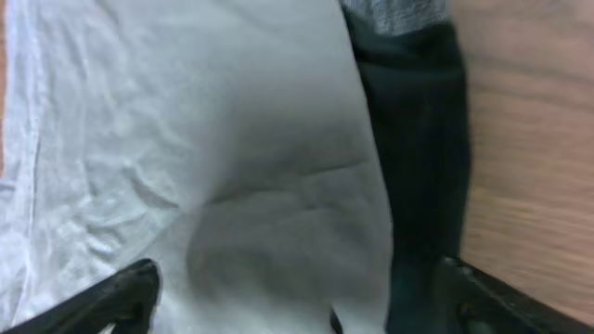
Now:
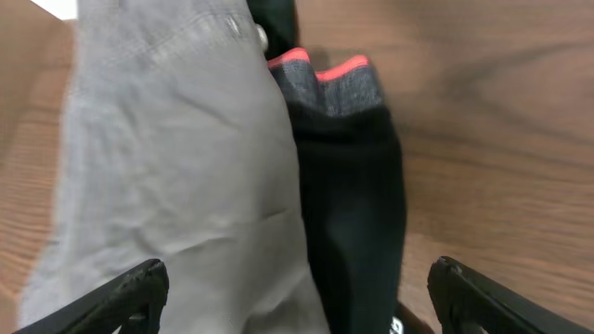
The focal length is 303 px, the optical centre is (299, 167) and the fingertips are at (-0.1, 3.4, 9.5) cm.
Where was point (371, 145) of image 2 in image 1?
[434, 72]
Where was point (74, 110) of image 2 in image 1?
[18, 5]
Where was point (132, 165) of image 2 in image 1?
[116, 80]
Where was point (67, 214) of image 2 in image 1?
[22, 151]
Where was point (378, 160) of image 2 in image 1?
[440, 92]
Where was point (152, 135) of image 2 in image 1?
[147, 38]
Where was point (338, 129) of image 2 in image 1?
[393, 49]
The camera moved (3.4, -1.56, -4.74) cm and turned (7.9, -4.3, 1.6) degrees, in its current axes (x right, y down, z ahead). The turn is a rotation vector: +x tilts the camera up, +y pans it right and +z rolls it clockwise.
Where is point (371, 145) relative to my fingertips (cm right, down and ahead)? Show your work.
Same point in image 1: (434, 72)
Lens distortion: small
Corrected for the turn = (434, 72) rotated by (-7.9, 4.3, -1.6) degrees = (455, 110)
Shift in x = 455 - 371 = 84 px
Pixels from centre = 455 - 299 = 156 px
Depth = (focal length * move right - pixels from centre * move ahead) / shift = (303 * 3.4 - 156 * (-4.74)) / 84 = (1030.2 - (-739.44)) / 84 = 1769.64 / 84 = 21.1 cm
Right of the camera = (x - centre x) * depth / focal length = (371 - 299) * 21.1 / 303 = 5.0 cm
Down from the camera = (y - centre y) * depth / focal length = (145 - 167) * 21.1 / 303 = -1.5 cm
From the fingertips = (right, down, depth) - fingertips = (5.0, -1.5, 21.1) - (-0.1, 3.4, 9.5) = (5.1, -4.9, 11.6) cm
Between the fingers? no
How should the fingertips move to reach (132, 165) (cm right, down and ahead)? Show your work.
Same point in image 1: (116, 80)
Lens distortion: small
Corrected for the turn = (116, 80) rotated by (-7.9, 4.3, -1.6) degrees = (149, 131)
Shift in y = 131 - 165 = -34 px
Pixels from centre = 131 - 167 = -36 px
Depth = (focal length * move down - pixels from centre * move ahead) / shift = (303 * (-1.56) - (-36) * (-4.74)) / (-34) = (-472.68 - 170.64) / (-34) = -643.32 / (-34) = 18.9 cm
Right of the camera = (x - centre x) * depth / focal length = (132 - 299) * 18.9 / 303 = -10.4 cm
Down from the camera = (y - centre y) * depth / focal length = (165 - 167) * 18.9 / 303 = -0.1 cm
From the fingertips = (right, down, depth) - fingertips = (-10.4, -0.1, 18.9) - (-0.1, 3.4, 9.5) = (-10.3, -3.5, 9.4) cm
Between the fingers? no
